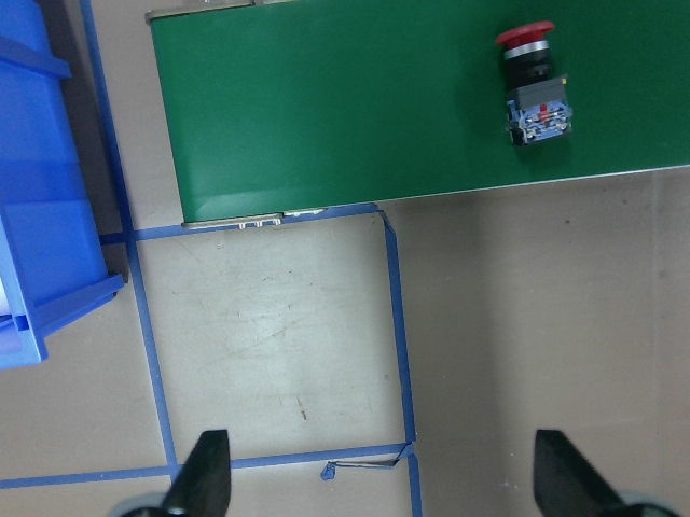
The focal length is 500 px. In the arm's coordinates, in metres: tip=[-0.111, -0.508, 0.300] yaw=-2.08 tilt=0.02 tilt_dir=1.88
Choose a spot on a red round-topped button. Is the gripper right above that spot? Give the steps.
Red round-topped button: pixel (530, 32)
Going straight down, the gripper lands at: (368, 280)
Offset right in the picture ~ 0.112 m
Offset up in the picture ~ 0.186 m
Picture right, in the arm's axes = (cos(yaw), sin(yaw)) = (cos(-2.08), sin(-2.08)) = (-0.487, -0.873)
Picture up, in the arm's axes = (-sin(yaw), cos(yaw)) = (0.873, -0.487)
Move = offset right * picture right + offset up * picture up = 0.112 * (-0.487, -0.873) + 0.186 * (0.873, -0.487) = (0.108, -0.188) m
New position = tip + move = (-0.111, -0.508) + (0.108, -0.188) = (-0.003, -0.696) m
Distance to move = sqrt(0.108**2 + (-0.188)**2) = 0.217 m
Lined up (within 0.02 m)? 0.217 >= 0.02, so no
